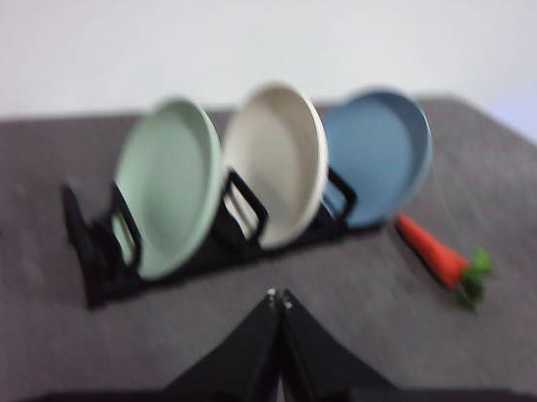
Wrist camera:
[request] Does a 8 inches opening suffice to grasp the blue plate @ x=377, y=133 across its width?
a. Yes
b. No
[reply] a
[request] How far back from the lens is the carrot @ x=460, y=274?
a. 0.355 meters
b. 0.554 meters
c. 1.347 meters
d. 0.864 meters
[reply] b
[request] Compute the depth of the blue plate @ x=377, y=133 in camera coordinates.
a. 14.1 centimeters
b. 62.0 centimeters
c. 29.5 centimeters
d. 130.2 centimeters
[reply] b
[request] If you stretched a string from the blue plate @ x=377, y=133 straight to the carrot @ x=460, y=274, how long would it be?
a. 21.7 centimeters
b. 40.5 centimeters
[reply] a
